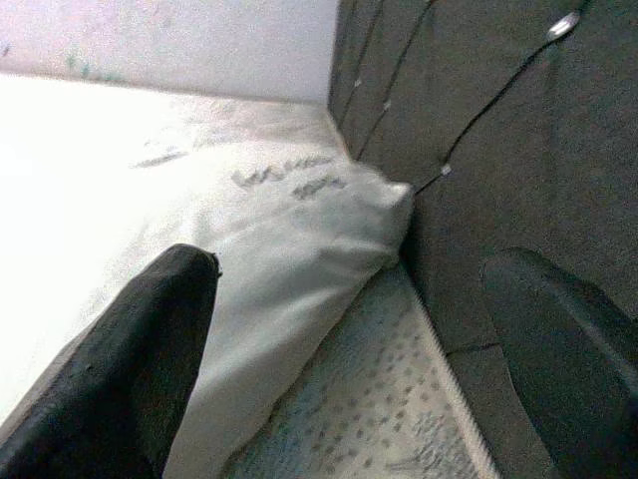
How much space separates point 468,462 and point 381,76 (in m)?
0.633

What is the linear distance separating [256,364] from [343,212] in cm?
21.4

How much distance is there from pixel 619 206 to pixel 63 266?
1.195 ft

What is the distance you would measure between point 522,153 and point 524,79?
0.206 feet

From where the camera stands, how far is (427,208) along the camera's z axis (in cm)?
52.8

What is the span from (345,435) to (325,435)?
0.71 inches

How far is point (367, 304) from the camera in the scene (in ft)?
1.700

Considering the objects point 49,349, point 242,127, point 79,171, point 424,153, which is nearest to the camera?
point 49,349

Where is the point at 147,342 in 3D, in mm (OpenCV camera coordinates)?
(-27, 17, 64)

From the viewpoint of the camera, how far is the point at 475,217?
413 mm

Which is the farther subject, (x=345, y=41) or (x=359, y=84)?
(x=345, y=41)

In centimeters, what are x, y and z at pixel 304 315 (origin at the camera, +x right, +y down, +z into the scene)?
(-1.3, 6.8, 34.2)

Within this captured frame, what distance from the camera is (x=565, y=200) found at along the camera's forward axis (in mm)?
292

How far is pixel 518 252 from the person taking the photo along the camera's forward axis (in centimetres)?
9.2

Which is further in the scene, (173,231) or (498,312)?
(173,231)

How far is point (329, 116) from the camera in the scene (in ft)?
4.158

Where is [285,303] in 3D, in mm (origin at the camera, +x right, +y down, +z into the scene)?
(-28, 57, 334)

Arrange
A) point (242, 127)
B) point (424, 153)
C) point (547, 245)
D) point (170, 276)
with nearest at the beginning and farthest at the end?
point (170, 276), point (547, 245), point (424, 153), point (242, 127)

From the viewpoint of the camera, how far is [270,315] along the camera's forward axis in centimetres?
31.8

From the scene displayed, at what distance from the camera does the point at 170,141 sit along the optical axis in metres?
0.954

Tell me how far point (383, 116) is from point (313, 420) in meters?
0.536

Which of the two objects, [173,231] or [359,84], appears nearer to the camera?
[173,231]

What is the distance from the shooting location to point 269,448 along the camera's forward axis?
34.7 cm
